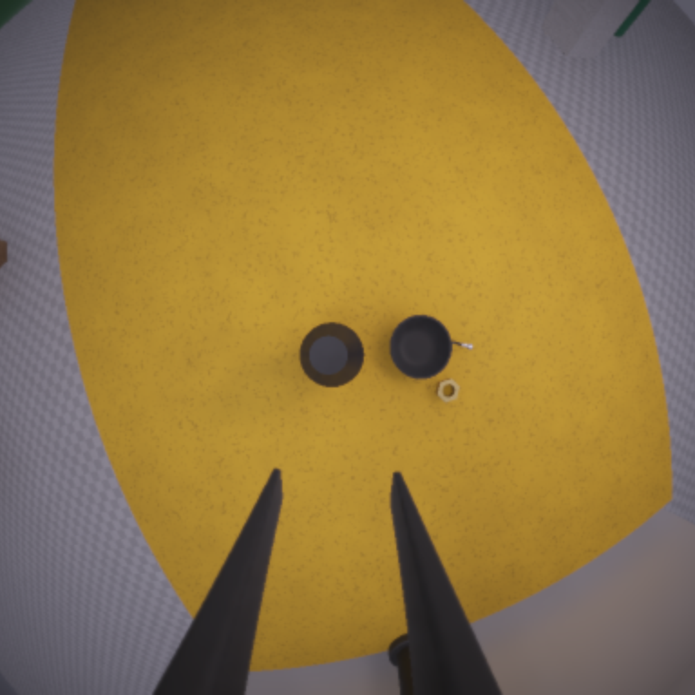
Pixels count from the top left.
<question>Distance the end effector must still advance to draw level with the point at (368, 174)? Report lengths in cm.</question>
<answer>~37.6 centimetres</answer>
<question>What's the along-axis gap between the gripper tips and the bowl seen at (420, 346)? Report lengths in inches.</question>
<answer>~11.9 inches</answer>
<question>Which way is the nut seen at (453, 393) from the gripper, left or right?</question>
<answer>right</answer>
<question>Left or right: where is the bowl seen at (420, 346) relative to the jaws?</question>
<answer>right</answer>
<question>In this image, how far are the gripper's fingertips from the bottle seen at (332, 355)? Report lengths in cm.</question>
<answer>~15.4 centimetres</answer>
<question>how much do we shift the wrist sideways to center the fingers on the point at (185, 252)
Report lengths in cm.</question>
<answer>left: 21.5 centimetres</answer>
